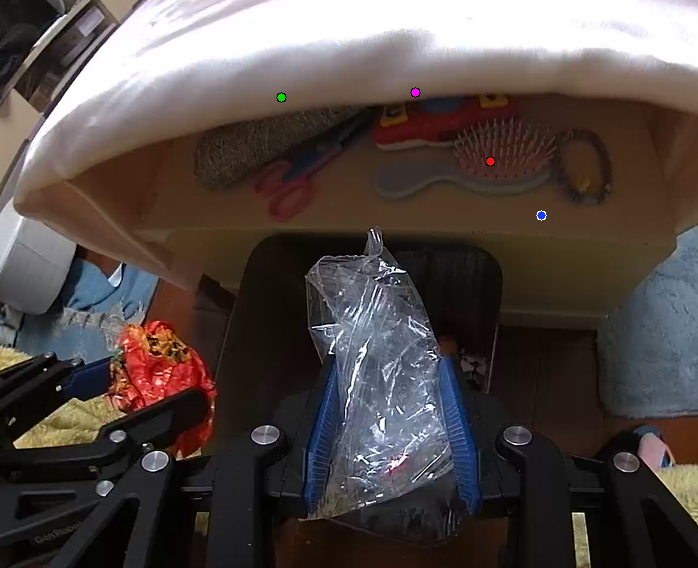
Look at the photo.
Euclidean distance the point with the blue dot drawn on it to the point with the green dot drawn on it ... 18 centimetres
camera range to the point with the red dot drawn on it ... 23 centimetres
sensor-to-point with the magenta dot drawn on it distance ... 11 centimetres
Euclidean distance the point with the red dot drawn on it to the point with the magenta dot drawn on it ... 15 centimetres
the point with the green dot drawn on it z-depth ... 13 centimetres
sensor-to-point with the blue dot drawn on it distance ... 22 centimetres
